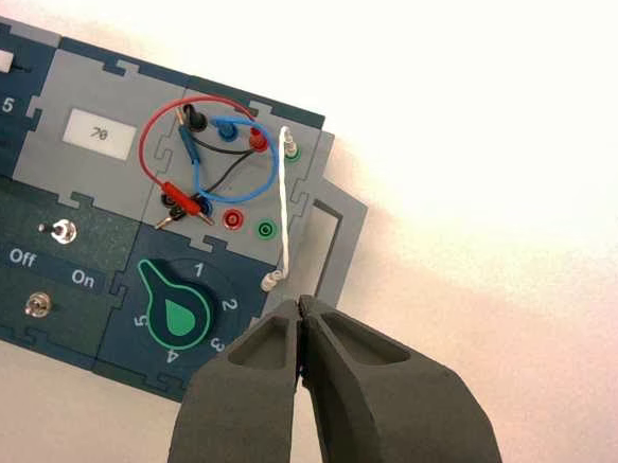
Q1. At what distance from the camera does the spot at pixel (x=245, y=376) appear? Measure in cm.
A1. roughly 8.1 cm

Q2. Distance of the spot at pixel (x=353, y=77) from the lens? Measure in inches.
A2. roughly 15.8 in

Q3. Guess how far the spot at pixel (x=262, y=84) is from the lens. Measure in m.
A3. roughly 0.397 m

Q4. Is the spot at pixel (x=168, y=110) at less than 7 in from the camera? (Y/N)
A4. N

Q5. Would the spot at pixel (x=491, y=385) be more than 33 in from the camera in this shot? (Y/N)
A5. N

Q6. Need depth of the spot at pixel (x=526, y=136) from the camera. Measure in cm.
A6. roughly 40.6 cm

